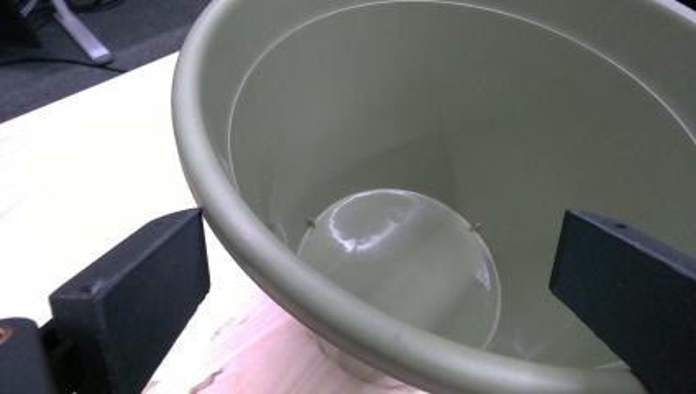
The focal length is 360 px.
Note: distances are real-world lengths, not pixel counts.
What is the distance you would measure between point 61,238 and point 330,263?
0.24m

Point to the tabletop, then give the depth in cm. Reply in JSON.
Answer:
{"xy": [82, 155], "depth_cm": 33.8}

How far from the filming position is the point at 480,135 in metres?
0.21

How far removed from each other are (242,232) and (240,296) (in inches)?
8.12

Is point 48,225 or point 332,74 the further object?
point 48,225

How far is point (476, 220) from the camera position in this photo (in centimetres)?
21.8

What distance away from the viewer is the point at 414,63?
201 millimetres

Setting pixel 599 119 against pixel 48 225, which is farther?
pixel 48 225

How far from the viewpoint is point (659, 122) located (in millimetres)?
166

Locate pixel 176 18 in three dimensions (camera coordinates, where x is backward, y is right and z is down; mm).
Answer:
(-1658, -804, -837)

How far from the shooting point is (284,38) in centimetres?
17.2

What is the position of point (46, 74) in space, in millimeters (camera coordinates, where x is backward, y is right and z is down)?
(-1423, -1213, -494)

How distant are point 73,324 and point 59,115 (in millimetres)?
415

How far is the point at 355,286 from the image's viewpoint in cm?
20.0

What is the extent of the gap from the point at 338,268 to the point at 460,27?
149 mm

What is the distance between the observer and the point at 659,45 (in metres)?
0.16

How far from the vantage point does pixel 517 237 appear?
0.20 metres

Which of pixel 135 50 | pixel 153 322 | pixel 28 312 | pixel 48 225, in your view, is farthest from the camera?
pixel 135 50
